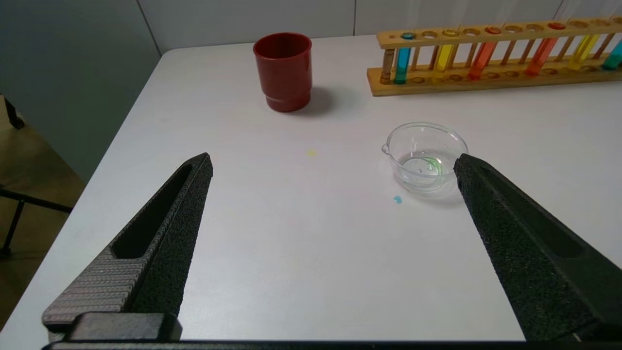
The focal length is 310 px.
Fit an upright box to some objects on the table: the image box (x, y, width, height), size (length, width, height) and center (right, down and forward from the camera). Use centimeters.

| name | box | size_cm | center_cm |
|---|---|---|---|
| clear glass bowl | [382, 122, 86, 70] | [9.3, 8.2, 3.5] | [13.6, -1.9, 37.3] |

